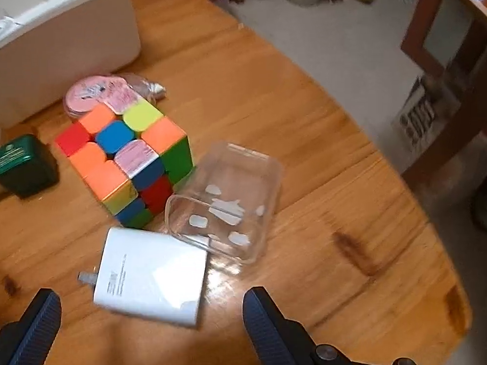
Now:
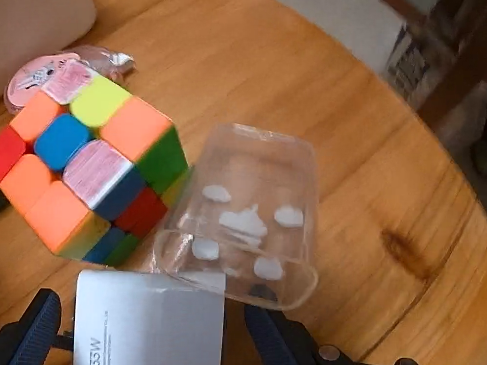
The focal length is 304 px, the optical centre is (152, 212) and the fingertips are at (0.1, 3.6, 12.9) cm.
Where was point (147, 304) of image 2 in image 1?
[154, 252]
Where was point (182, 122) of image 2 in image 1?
[194, 139]
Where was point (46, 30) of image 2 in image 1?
[101, 57]
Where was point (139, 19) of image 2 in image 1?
[174, 57]
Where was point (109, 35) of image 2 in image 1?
[149, 66]
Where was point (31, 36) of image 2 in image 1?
[88, 60]
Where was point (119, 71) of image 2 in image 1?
[154, 97]
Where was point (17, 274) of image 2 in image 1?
[56, 232]
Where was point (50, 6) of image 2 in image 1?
[108, 39]
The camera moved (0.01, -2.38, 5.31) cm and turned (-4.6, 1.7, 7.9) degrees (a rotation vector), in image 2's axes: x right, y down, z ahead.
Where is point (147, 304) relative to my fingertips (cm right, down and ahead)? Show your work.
Same point in image 1: (154, 252)
Lens distortion: small
Without the rotation = (154, 252) rotated by (4.6, -1.7, -7.9) degrees = (149, 227)
Disparity in y = 227 - 304 = -77 px
Pixels from centre = 227 - 212 = 15 px
Depth = (focal length · move down - pixels from centre · move ahead) / disparity = (304 · (-2.38) - 15 · 5.31) / (-77) = (-723.52 - 79.65) / (-77) = -803.17 / (-77) = 10.4 cm
Right of the camera ≈ -0.2 cm
Down from the camera ≈ 3.3 cm
Offset = (right, down, depth) - fingertips = (-0.2, 3.3, 10.4) - (0.1, 3.6, 12.9) = (-0.3, -0.3, -2.5) cm
Is that point where the fingertips would close? maybe
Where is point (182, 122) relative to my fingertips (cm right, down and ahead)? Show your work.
Same point in image 1: (194, 139)
Lens distortion: too large to triangulate
Depth ≈ 14.3 cm
Right of the camera ≈ 1.4 cm
Down from the camera ≈ -4.4 cm
Offset = (right, down, depth) - fingertips = (1.4, -4.4, 14.3) - (0.1, 3.6, 12.9) = (1.3, -8.0, 1.4) cm
Is that point where the fingertips would close? no
